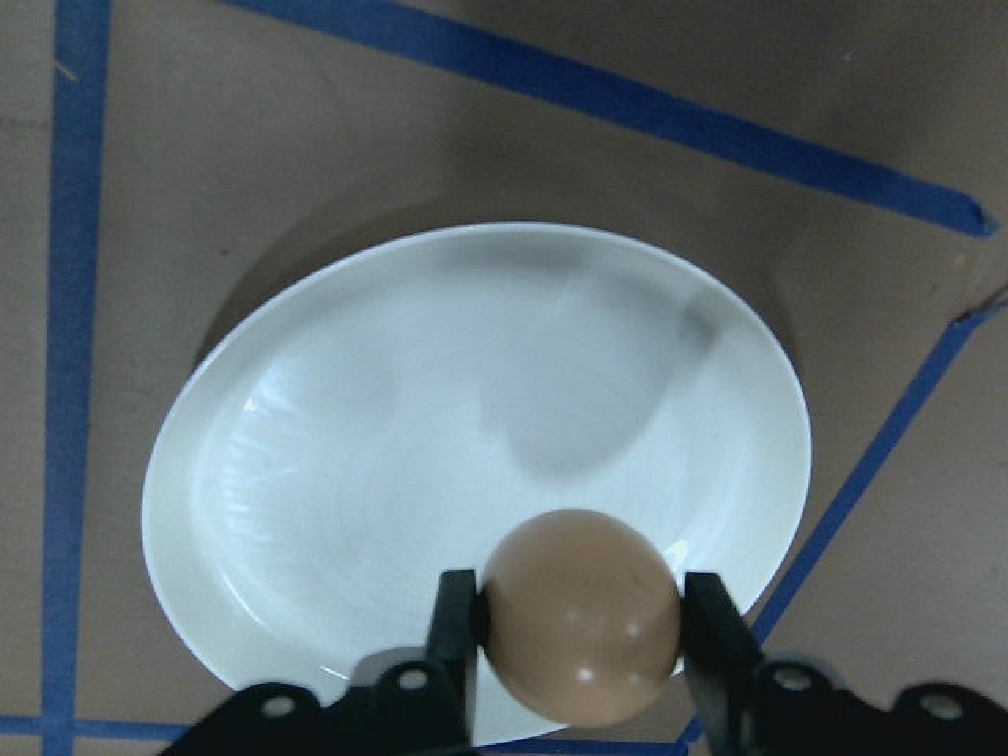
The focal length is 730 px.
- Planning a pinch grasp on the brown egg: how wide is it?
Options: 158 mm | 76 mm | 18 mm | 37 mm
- 37 mm
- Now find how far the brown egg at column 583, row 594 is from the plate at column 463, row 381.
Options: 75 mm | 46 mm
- 75 mm
